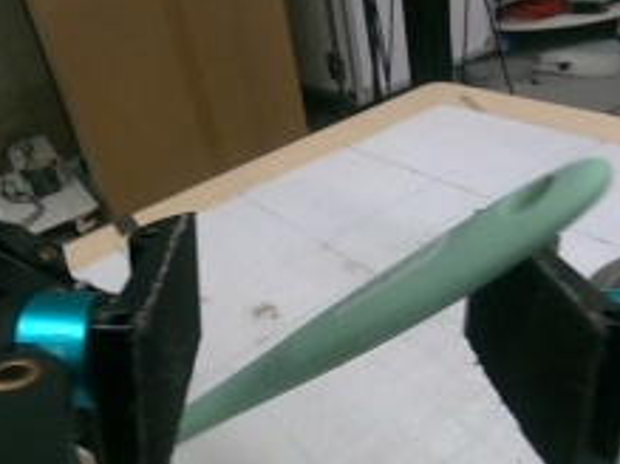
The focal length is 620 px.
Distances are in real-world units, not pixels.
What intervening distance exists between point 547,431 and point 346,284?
351mm

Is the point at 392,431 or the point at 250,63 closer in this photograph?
the point at 392,431

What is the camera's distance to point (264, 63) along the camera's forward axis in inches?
76.94

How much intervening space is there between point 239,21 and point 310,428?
171.5 centimetres

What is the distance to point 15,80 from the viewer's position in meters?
2.382

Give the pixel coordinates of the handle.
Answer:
(406,281)

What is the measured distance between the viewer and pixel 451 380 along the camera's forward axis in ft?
1.113

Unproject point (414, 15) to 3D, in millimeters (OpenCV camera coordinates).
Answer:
(243, -507, 1459)

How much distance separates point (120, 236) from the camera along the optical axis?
575 millimetres

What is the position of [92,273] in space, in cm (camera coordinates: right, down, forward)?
(-18.6, 3.5, 51.2)

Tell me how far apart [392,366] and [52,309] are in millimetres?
297

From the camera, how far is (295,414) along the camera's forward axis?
0.337 metres

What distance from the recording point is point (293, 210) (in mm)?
539

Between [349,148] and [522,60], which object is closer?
[349,148]

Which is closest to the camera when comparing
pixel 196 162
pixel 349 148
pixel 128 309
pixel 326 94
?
pixel 128 309

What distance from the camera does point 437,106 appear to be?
0.691 m

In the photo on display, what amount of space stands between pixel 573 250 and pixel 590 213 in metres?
0.049

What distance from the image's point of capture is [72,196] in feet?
6.659
